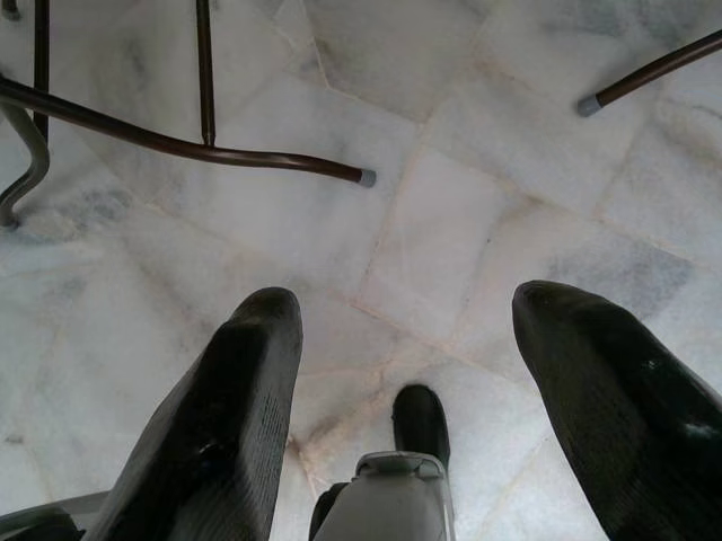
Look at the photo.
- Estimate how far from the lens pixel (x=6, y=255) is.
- Approximately 78 cm.
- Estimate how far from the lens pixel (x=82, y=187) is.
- Approximately 78 cm.
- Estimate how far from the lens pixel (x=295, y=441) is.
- Approximately 65 cm.
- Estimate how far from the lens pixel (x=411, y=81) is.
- Approximately 71 cm.
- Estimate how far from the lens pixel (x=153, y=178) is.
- Approximately 76 cm.
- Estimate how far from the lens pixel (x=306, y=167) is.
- Approximately 62 cm.
